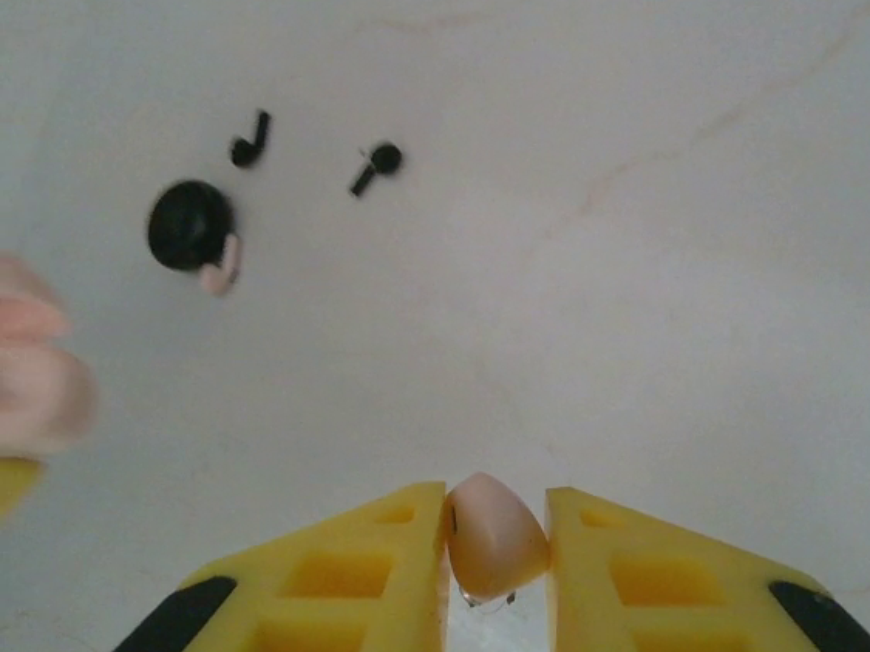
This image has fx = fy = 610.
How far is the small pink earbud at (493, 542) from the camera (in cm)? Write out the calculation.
Real span ≈ 1.6 cm
Edge pixels: (462, 480), (516, 588)
Span in the image = √((516 - 462)² + (588 - 480)²) = 121 px
Depth = focal length · real span / span in the image = 610 · 1.6 / 121 = 8.1 cm
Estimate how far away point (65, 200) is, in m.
0.383
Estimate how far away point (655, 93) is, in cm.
24.4
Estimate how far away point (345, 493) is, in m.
0.271
